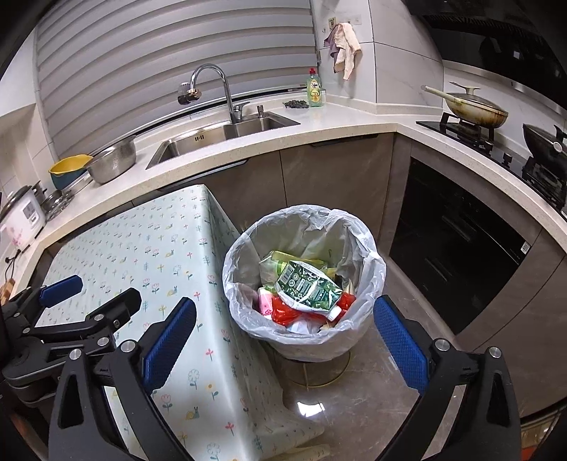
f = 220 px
### What is the depth value of point (335,123)?
70 cm

### Depth of the curved white countertop @ (319,128) from the viewer?
66 cm

### Report the depth value at the translucent white plastic bag @ (368,255).
33 cm

### If I'm looking through this camera, how far away is the grey polished floor @ (354,396)?
72 cm

### Of point (198,343) and the tablecloth @ (141,248), which lies nearer to the camera?
Point (198,343)

### Ranking point (207,353) and point (302,314) by distance from the camera, which comes out farther?
Point (302,314)

### Give me the depth of point (421,309).
93 cm

### How far does point (167,173) lie from the point of view of this shot?
56 cm

